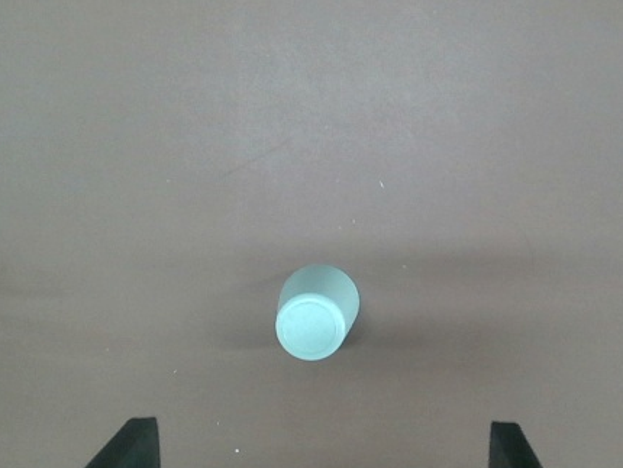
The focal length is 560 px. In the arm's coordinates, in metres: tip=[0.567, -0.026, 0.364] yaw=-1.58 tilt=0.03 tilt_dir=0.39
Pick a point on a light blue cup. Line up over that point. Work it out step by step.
Light blue cup: pixel (320, 300)
Where the gripper would land: (356, 259)
Gap right in the picture ≈ -0.026 m
Gap up in the picture ≈ -0.020 m
Picture right, in the arm's axes = (cos(yaw), sin(yaw)) = (cos(-1.58), sin(-1.58)) = (-0.009, -1.000)
Picture up, in the arm's axes = (-sin(yaw), cos(yaw)) = (1.000, -0.009)
Move = gap right * picture right + gap up * picture up = -0.026 * (-0.009, -1.000) + (-0.020) * (1.000, -0.009) = (-0.020, 0.026) m
Goal = tip + move = (0.567, -0.026) + (-0.020, 0.026) = (0.547, 0.000) m
Distance to move = sqrt((-0.020)^2 + 0.026^2) = 0.033 m
Already lined up (within 0.02 m)? 0.033 >= 0.02, so no
